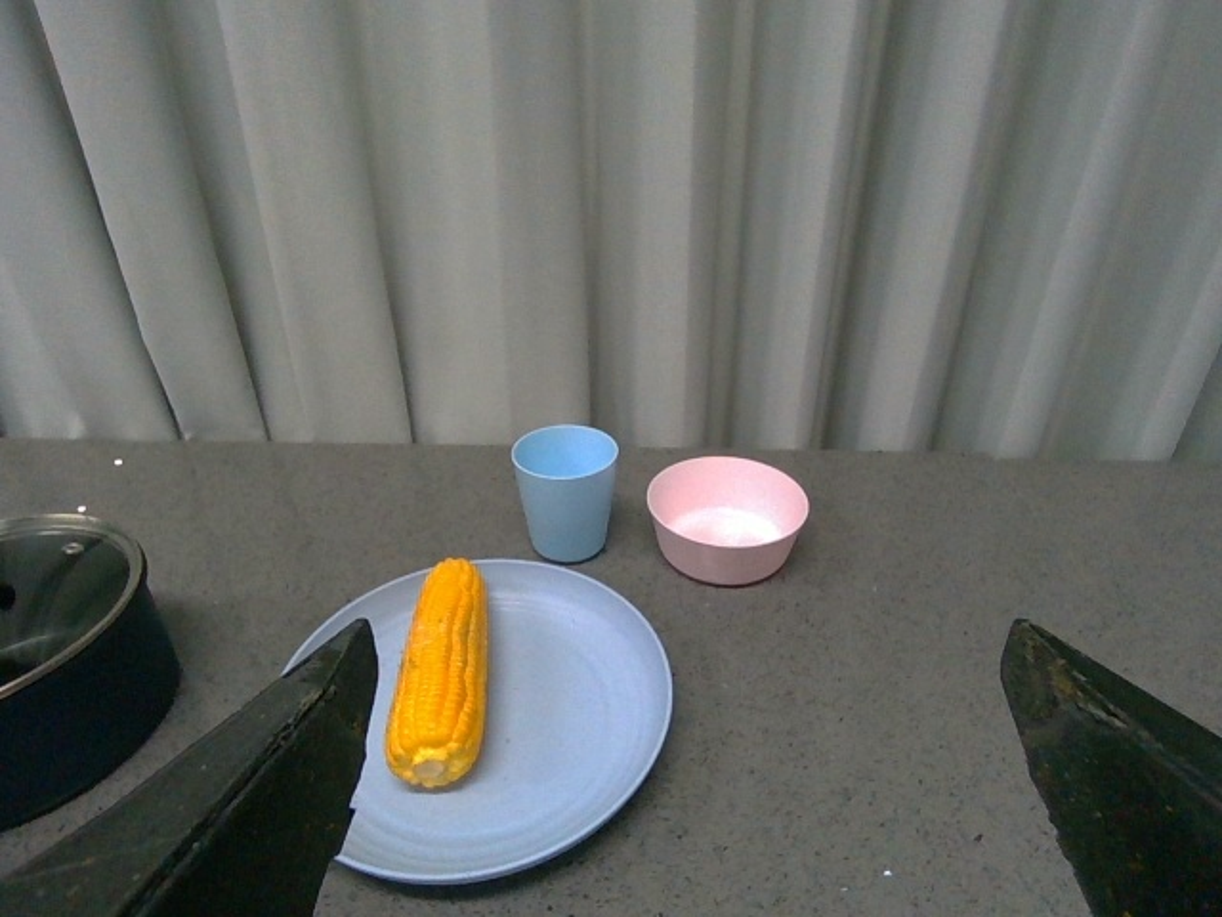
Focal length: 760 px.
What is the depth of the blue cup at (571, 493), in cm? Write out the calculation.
Real span ≈ 6.6 cm
Edges: (520, 493), (611, 493)
Span in pixels = 611 − 520 = 91 px
Distance from the camera = focal length × real span ÷ span in pixels = 760 × 6.6 ÷ 91 = 55.1 cm
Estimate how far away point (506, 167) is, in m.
0.593
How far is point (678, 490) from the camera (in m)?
0.608
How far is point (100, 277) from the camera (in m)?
0.654
